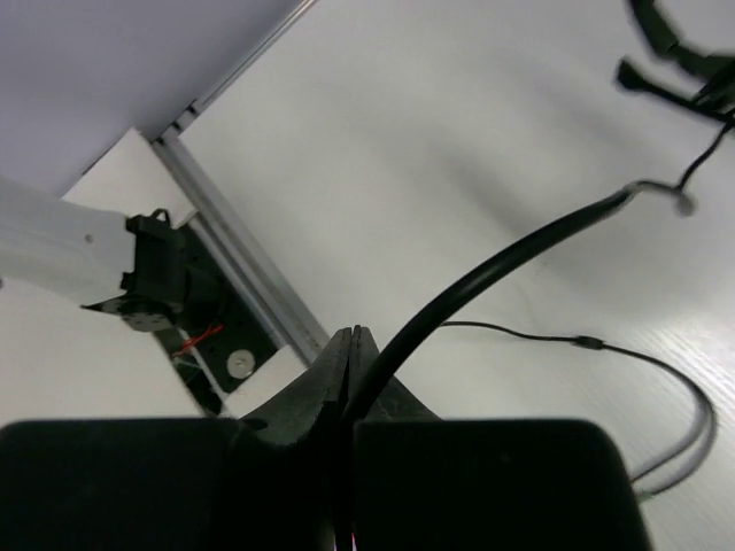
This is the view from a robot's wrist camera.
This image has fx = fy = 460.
distance from camera to point (555, 185)?
=> 40 centimetres
What's the distance to point (67, 145) from the camera position?
=> 57 centimetres
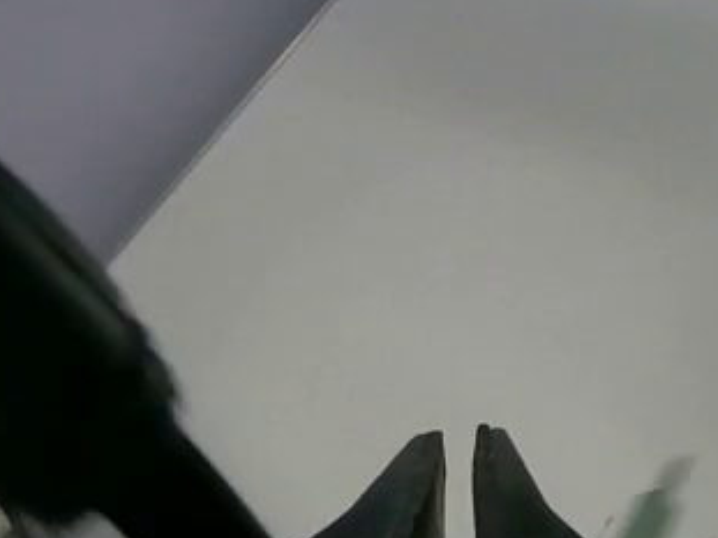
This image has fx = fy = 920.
distance from camera to point (109, 178)?
=> 72 centimetres
What's the distance to point (363, 63) from the camera position?
=> 61 centimetres
